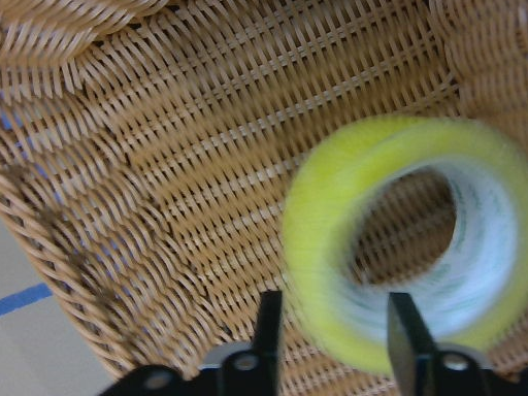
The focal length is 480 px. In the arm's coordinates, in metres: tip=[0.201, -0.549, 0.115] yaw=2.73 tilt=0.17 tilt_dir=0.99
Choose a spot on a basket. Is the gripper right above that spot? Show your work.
Basket: at (165, 51)
Spot straight below the gripper: (328, 239)
Gap right in the image: about -0.081 m
Gap up in the image: about 0.083 m
Image right, in the arm's axes = (cos(yaw), sin(yaw)) = (cos(2.73), sin(2.73)) = (-0.916, 0.400)
Image up, in the arm's axes = (-sin(yaw), cos(yaw)) = (-0.400, -0.916)
Move = gap right * image right + gap up * image up = -0.081 * (-0.916, 0.400) + 0.083 * (-0.400, -0.916) = (0.041, -0.108) m
Target = tip + move = (0.201, -0.549) + (0.041, -0.108) = (0.242, -0.657) m
Distance to move = sqrt(0.041^2 + (-0.108)^2) = 0.116 m
Lined up (within 0.02 m)? 0.116 >= 0.02, so no
